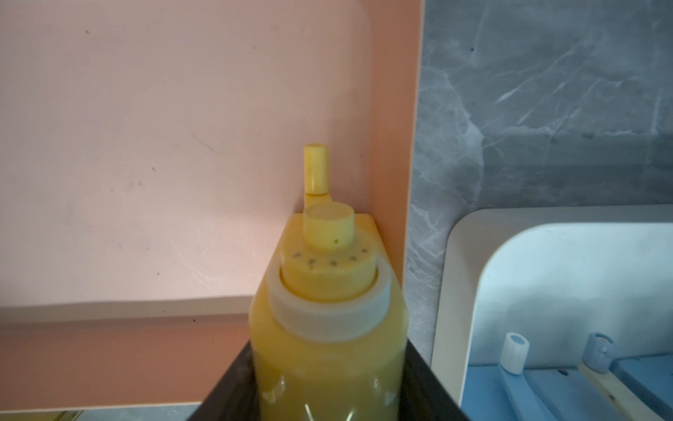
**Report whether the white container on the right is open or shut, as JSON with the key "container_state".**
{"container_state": "open"}

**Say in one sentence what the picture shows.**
The picture shows a close view of a yellow bottle-like object between dark gripper fingers at a pinkish tray, with a white container of blue and beige items alongside on a grey marbled surface.

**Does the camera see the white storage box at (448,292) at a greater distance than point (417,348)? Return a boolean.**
False

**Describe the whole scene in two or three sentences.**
A yellow bottle-shaped object with a pale collar and a capped nozzle is at the bottom centre, between dark gripper fingers, with a flat yellow item behind it. They are over the corner of a shallow pinkish-orange tray that lies on a grey marbled surface. To the right is a white container holding blue and beige items with small cylindrical ends.

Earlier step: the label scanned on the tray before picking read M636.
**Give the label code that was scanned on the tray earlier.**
M636

